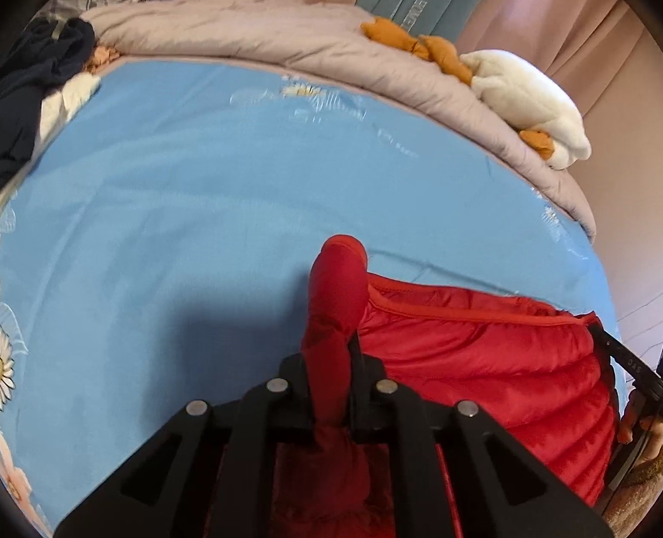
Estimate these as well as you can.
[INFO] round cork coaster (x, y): not in frame
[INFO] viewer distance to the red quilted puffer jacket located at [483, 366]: 15.9 cm
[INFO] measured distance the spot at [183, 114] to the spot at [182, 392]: 27.7 cm
